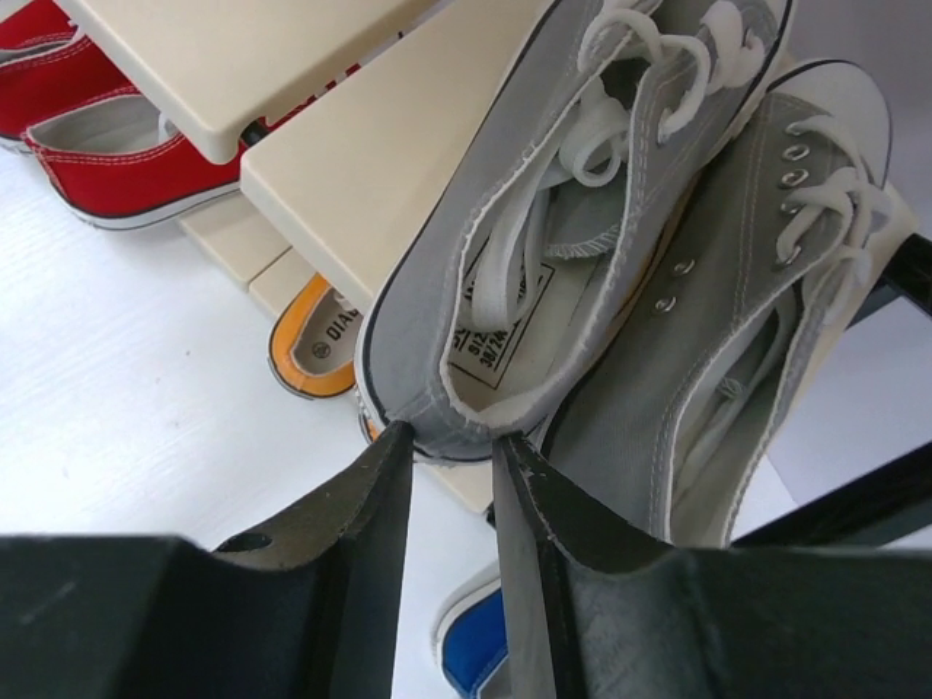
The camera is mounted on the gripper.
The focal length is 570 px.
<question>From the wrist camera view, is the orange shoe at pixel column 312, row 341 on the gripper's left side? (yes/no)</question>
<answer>Yes</answer>
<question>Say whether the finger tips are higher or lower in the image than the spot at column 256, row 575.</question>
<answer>The finger tips are higher in the image.</answer>
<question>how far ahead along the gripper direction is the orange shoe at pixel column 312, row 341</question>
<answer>About 137 mm along the axis.</answer>
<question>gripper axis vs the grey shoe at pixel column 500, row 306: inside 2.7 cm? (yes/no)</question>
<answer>Yes</answer>
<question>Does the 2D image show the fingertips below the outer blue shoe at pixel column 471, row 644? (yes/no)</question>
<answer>No.</answer>
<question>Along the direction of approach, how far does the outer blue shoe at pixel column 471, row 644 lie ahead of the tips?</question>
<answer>The outer blue shoe at pixel column 471, row 644: 15 mm.</answer>
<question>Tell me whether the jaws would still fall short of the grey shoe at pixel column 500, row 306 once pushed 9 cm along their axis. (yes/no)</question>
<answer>No</answer>
